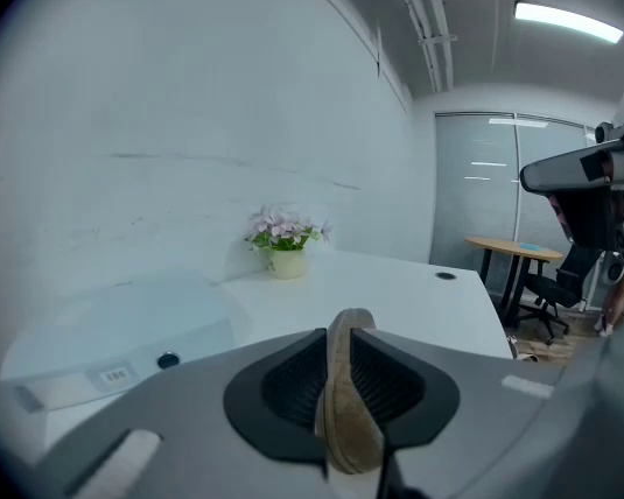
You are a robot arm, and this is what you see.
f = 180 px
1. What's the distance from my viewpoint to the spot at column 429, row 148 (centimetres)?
172.8 centimetres
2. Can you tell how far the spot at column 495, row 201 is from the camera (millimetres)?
1384 millimetres
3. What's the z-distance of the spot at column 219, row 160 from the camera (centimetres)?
38.9 centimetres
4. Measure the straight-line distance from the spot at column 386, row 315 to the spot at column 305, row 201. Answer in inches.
18.8 inches
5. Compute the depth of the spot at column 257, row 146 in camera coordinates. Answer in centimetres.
45.4 centimetres
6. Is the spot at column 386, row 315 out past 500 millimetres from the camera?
Nope
